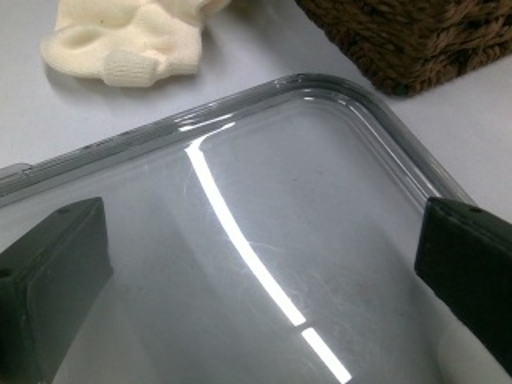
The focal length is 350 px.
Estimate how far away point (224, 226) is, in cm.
11.2
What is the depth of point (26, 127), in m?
0.13
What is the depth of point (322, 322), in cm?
9.7
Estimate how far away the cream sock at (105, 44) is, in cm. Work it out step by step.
Real size ≈ 6.4 cm
Edge pixels: (42, 44), (200, 44)
Size in the image = 200 − 42 = 158 px
Depth = focal length × real size ÷ size in the image = 350 × 6.4 ÷ 158 = 14.2 cm
